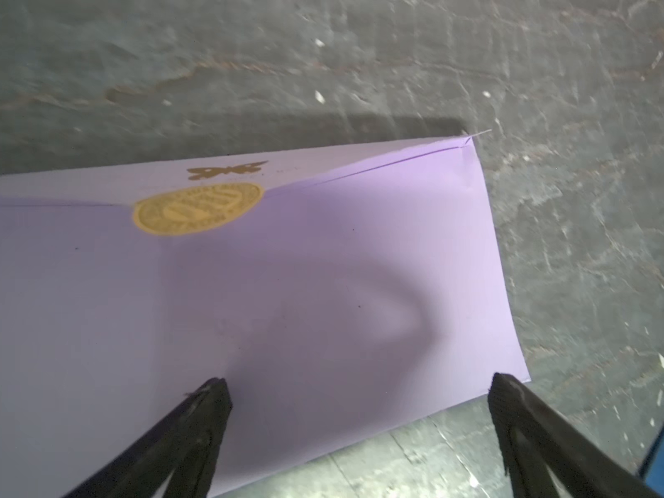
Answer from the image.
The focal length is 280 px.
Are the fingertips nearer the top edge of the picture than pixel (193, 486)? yes
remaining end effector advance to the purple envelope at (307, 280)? 2.6 cm
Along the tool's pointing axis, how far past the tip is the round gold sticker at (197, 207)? 3.2 cm
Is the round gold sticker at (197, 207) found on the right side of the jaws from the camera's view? no
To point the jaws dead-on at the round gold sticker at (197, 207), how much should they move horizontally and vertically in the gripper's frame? left 5.8 cm, then up 5.2 cm
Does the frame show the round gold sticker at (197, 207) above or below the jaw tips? above
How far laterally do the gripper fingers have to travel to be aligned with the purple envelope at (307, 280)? left 2.0 cm
